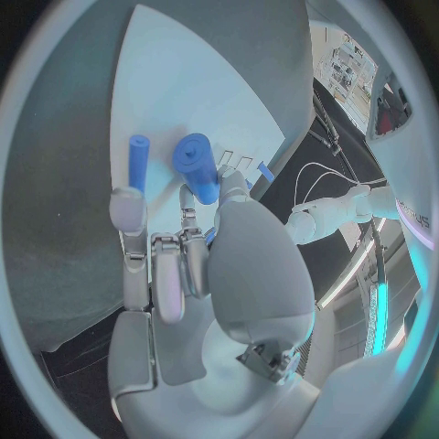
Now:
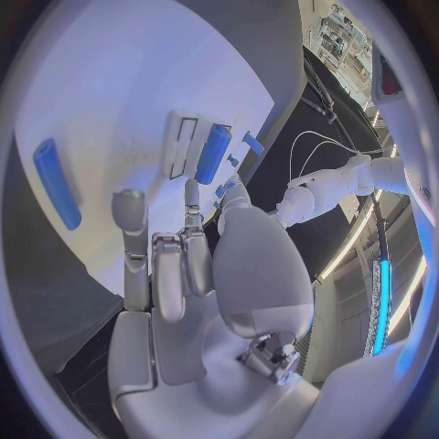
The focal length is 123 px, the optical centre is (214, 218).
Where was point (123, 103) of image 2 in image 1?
[194, 131]
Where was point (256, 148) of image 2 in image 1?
[267, 174]
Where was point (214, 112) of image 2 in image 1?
[242, 146]
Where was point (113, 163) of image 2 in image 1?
[176, 169]
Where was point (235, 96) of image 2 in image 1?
[257, 135]
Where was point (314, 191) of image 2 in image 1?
[315, 216]
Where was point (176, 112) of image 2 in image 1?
[220, 144]
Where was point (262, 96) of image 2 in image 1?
[276, 133]
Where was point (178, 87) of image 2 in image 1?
[225, 128]
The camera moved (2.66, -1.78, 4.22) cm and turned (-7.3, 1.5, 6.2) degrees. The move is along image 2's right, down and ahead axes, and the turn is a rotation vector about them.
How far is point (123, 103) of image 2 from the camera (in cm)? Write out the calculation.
In image 1: (194, 131)
Lens distortion: too large to triangulate
Estimated depth: about 5.0 cm
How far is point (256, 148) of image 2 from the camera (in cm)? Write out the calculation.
In image 1: (267, 174)
Lens distortion: too large to triangulate
Estimated depth: about 20.6 cm
